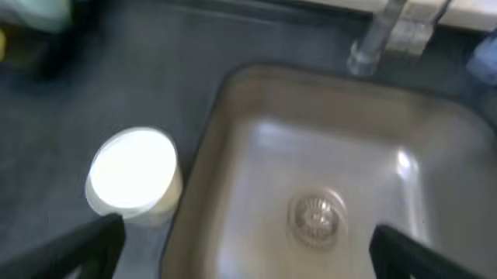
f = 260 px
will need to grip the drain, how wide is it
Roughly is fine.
10 centimetres.

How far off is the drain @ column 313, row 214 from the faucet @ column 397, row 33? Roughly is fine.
34 centimetres.

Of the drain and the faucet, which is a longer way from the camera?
The drain.

